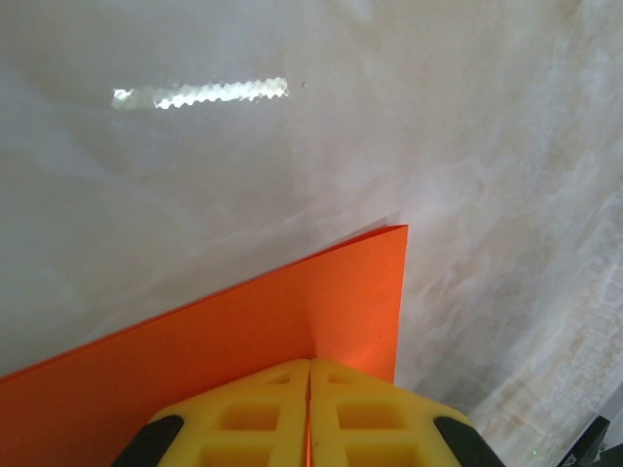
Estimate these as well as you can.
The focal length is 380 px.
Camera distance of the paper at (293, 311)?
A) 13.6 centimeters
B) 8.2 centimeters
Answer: B
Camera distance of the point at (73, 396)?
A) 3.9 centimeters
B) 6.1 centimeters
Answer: B
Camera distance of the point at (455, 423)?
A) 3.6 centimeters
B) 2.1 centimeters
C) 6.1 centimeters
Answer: C
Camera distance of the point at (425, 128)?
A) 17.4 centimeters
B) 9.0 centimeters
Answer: B
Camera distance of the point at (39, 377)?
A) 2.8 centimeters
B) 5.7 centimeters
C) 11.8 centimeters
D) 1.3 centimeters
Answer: B
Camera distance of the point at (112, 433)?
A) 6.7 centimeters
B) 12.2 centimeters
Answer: A
